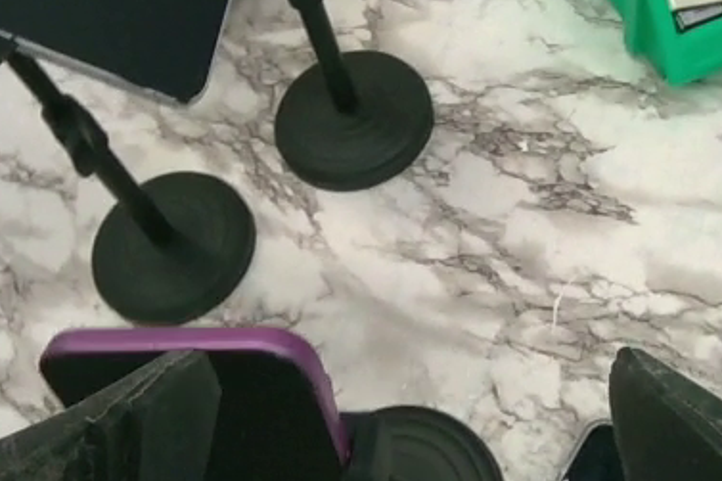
Sweeping sideways from the photo's centre, which direction gets you to the black phone stand at column 173, row 248 before you hit the edge, left or right?
Left.
If the black phone stand at column 173, row 248 were nudged toward the picture's centre line, which way would it travel, right or left?
Right.
